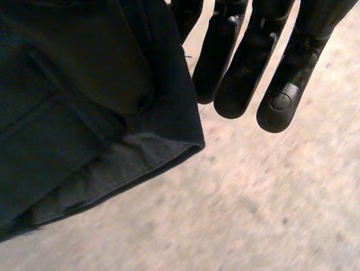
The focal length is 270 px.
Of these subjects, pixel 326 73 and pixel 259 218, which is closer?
pixel 259 218

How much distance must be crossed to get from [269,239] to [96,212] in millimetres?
325

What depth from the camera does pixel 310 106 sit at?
0.591 metres

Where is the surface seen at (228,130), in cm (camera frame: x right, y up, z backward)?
(10.4, 1.0, -56.8)

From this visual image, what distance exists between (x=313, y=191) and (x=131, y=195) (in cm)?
35.8

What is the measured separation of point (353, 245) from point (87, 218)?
1.649 feet

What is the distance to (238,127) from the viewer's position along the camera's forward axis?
1.872ft

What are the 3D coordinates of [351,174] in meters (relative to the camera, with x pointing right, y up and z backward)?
(0.356, -0.081, -0.543)

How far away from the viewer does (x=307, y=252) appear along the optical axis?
0.493 m

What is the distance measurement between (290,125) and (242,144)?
0.120 metres

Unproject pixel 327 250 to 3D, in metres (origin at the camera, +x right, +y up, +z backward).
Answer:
(0.277, -0.214, -0.495)

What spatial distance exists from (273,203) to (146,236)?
25.0 cm

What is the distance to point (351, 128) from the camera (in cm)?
57.6

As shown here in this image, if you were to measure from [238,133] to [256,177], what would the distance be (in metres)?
0.096

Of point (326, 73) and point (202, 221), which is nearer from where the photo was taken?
point (202, 221)

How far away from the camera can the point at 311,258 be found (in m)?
0.490

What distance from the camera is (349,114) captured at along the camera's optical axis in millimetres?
586

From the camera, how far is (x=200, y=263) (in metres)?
0.484

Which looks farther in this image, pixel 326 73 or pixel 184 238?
pixel 326 73

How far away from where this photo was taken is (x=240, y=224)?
0.506 m

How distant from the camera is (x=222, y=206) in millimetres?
516
